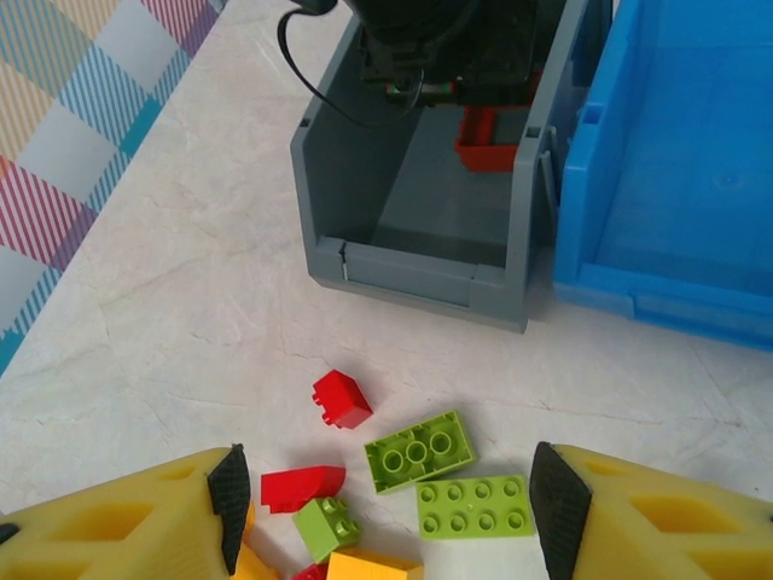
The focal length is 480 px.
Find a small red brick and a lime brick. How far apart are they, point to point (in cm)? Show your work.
Small red brick: pixel (343, 399), depth: about 31.0 cm
Lime brick: pixel (419, 451), depth: about 29.4 cm
Offset in the image plane: about 5.6 cm
Depth offset = 31.0 - 29.4 = 1.6 cm
Distance = sqrt(offset in the image plane^2 + depth offset^2) = sqrt(5.6^2 + 1.6^2) = 5.8 cm
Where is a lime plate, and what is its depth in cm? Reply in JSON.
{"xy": [474, 505], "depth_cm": 26.7}
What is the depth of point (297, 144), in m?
0.293
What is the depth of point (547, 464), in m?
0.085
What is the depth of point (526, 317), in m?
0.277
